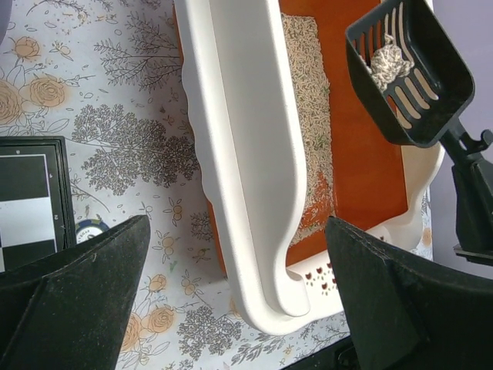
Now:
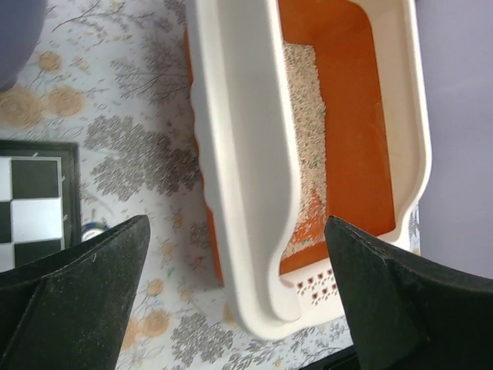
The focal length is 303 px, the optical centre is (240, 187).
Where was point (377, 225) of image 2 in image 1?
[388, 207]
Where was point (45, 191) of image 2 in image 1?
[33, 190]
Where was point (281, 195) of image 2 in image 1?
[285, 184]
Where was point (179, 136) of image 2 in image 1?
[175, 122]
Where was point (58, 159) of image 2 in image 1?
[44, 155]
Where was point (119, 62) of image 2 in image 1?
[103, 45]
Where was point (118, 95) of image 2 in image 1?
[105, 82]
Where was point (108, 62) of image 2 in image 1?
[92, 45]
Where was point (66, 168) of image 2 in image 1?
[54, 164]
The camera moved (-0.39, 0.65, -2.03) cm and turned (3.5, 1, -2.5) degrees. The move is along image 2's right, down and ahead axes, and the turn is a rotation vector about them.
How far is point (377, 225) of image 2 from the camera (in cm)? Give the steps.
Same point in image 1: (388, 207)
Lens distortion: small
With the camera's turn undone = (388, 207) rotated by (-3.5, -1, 2.5) degrees = (381, 232)
Disparity in y = 232 - 225 = 7 px, too small to triangulate
Depth ~ 42.7 cm
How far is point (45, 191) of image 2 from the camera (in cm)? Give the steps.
Same point in image 1: (33, 190)
Lens distortion: small
With the camera's turn undone = (33, 190) rotated by (-3.5, -1, 2.5) degrees = (24, 199)
Disparity in x = 24 - 45 = -21 px
Pixels from centre = 24 - 240 = -216 px
Depth = (focal length * move right - pixels from centre * move ahead) / disparity = (303 * (-0.39) - (-216) * (-2.03)) / (-21) = (-118.17 - 438.48) / (-21) = -556.65 / (-21) = 26.5 cm
